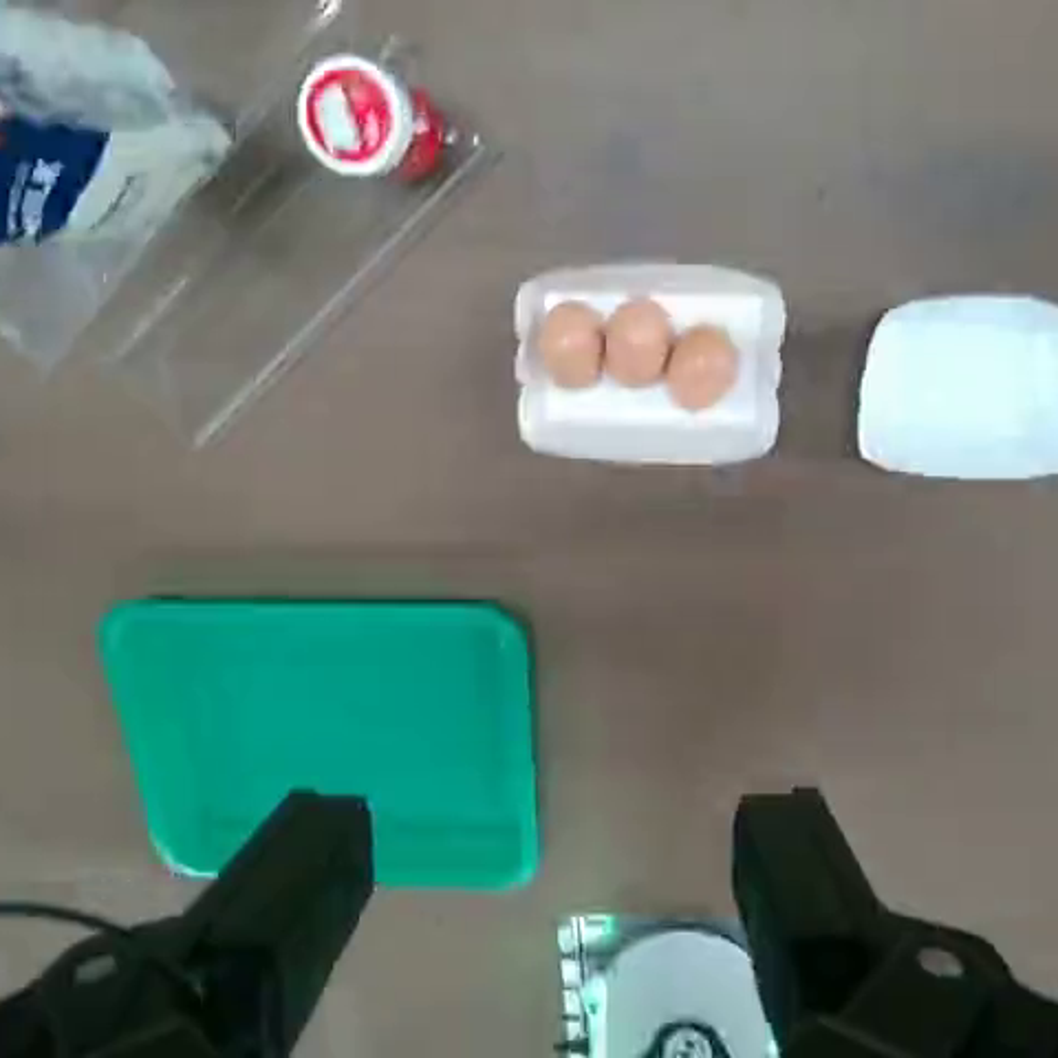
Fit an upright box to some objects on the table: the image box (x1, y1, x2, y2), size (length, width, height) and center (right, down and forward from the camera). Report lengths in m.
- white food container: [516, 262, 787, 465]; [0.169, 0.123, 0.029]; [0.079, -0.108, 0.558] m

